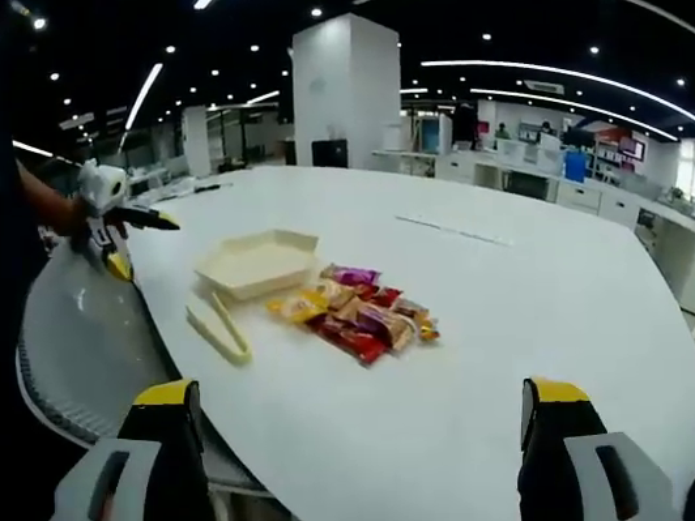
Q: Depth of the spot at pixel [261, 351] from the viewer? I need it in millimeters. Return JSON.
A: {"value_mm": 289}
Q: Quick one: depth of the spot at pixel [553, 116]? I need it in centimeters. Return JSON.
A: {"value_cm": 451}
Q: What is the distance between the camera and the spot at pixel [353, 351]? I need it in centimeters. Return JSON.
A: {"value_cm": 28}
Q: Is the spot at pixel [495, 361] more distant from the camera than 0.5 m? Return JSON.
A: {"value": false}
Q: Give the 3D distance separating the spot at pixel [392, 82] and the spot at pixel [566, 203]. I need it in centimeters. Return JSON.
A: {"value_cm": 264}
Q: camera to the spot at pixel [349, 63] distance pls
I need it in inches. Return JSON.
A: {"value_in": 100}
